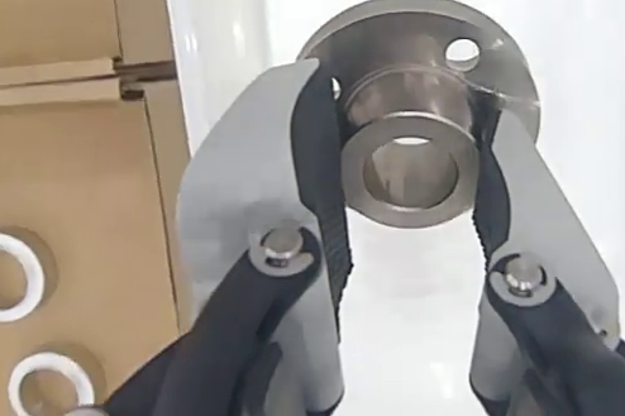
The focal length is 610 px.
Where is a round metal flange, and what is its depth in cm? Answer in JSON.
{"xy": [414, 66], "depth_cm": 12.9}
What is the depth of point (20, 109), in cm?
31.9
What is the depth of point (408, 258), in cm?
32.9
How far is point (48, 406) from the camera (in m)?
0.343
